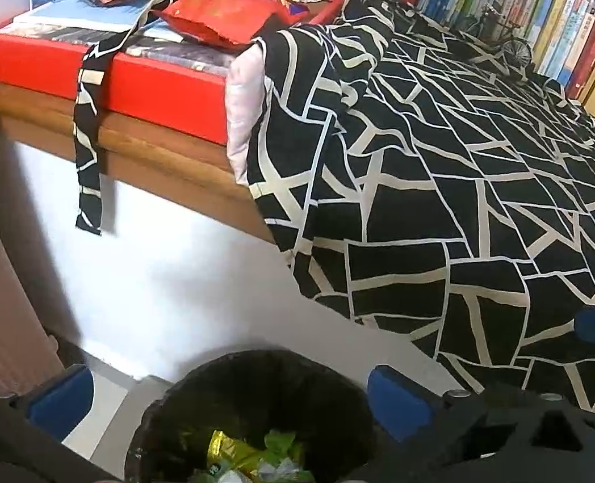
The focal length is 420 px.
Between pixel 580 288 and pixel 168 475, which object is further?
pixel 168 475

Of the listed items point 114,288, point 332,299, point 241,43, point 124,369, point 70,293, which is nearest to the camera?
point 241,43

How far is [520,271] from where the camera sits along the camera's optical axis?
289 millimetres

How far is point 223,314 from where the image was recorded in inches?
19.32

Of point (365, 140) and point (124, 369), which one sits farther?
point (124, 369)

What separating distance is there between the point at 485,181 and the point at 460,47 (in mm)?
392

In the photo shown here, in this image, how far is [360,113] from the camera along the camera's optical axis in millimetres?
369

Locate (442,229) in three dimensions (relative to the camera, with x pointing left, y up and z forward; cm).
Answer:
(-10.5, 0.9, 29.3)

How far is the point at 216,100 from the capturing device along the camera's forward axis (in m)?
0.277

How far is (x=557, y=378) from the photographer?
0.999 feet

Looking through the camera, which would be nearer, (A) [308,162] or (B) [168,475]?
(A) [308,162]

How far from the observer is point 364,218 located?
281mm

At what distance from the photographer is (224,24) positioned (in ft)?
0.944

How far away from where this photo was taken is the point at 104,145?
311 millimetres

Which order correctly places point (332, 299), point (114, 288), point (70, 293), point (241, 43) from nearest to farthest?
point (241, 43)
point (332, 299)
point (114, 288)
point (70, 293)

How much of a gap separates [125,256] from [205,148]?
9.43 inches

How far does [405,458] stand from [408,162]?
0.298 meters

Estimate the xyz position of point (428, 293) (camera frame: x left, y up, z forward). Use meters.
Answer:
(-0.096, -0.037, 0.298)

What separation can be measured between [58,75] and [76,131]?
2.10 inches

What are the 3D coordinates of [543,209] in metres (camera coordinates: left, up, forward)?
(-0.237, 0.033, 0.356)

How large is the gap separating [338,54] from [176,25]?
0.149 metres

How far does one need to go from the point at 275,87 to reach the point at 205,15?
9.3 centimetres

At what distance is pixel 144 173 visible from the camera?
335 mm
